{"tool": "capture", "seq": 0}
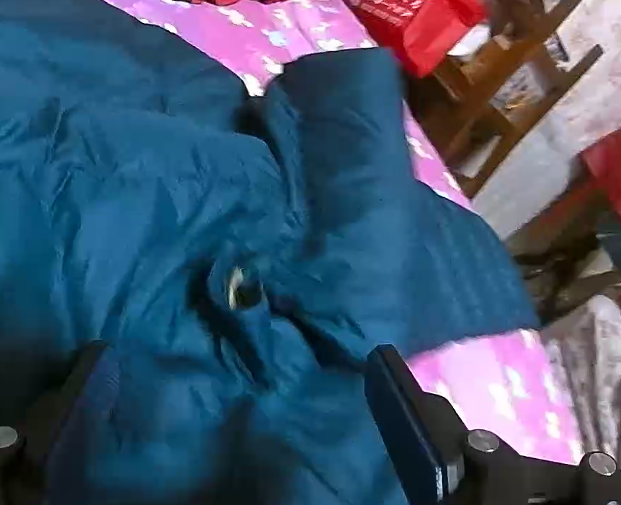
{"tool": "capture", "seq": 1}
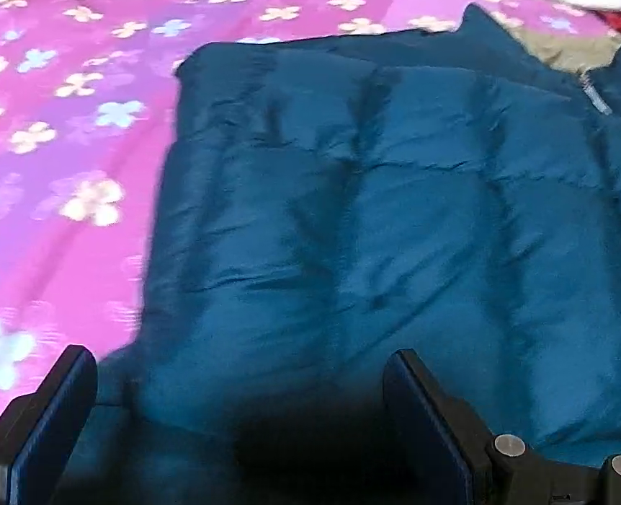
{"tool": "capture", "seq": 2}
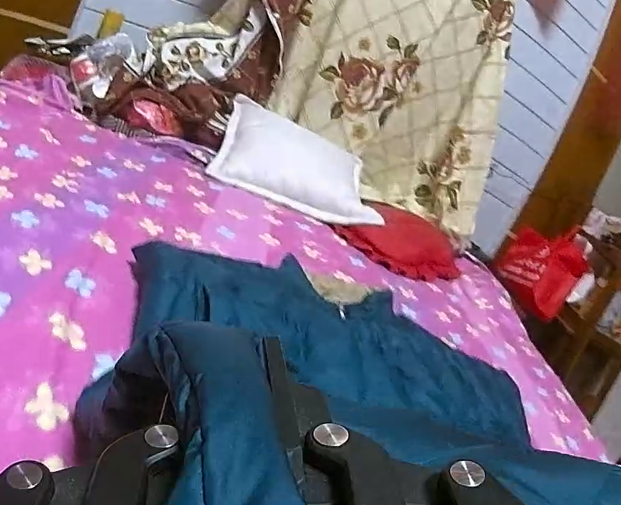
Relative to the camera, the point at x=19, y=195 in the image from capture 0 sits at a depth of 14.5 cm.
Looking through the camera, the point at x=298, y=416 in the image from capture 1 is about 12.4 cm away.
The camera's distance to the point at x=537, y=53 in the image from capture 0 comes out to 98.3 cm.
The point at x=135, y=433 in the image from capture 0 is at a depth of 13.4 cm.
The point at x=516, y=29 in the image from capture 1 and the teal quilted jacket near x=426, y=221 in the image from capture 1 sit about 28.6 cm from each other.
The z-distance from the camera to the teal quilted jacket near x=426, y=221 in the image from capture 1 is 16.3 cm.
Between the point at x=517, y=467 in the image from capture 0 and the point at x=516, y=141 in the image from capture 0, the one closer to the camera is the point at x=517, y=467 in the image from capture 0.
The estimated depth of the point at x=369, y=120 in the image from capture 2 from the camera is 130.0 cm.
